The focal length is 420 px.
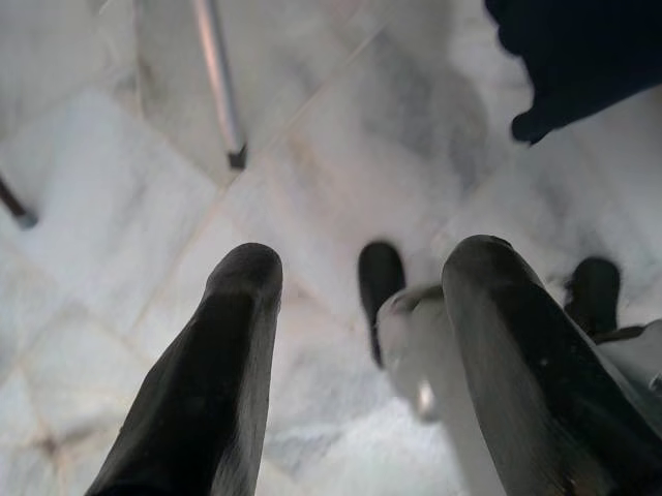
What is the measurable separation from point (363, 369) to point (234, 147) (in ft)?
1.22

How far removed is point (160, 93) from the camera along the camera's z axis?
0.60 meters

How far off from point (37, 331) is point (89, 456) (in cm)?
21.2

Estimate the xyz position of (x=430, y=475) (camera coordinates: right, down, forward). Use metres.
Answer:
(0.149, 0.345, 0.632)

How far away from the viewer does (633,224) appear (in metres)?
0.60

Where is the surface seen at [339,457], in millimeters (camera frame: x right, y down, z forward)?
(11, 318, 635)

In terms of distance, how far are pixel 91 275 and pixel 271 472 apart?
40.9cm

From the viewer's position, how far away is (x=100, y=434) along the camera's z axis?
0.65m

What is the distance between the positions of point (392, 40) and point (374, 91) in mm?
75

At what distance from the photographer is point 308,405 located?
0.63 metres

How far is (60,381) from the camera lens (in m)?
0.64

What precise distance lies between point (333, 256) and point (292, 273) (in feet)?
0.22

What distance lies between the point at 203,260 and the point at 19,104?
1.160ft

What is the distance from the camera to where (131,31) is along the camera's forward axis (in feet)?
1.94

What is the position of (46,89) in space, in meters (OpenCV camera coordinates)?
(-0.420, -0.235, 0.603)

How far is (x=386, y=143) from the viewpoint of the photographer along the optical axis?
601 mm

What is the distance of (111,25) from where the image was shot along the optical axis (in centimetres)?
59.3

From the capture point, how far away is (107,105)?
1.976 ft
